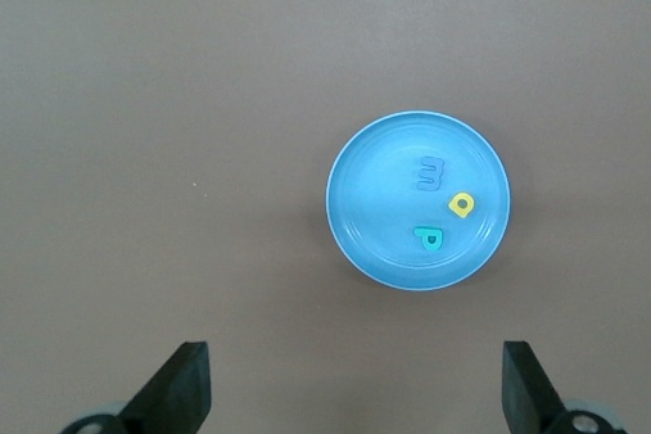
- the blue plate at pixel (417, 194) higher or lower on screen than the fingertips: Higher
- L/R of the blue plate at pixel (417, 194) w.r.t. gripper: Right
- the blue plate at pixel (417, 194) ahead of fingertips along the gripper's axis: 391 mm
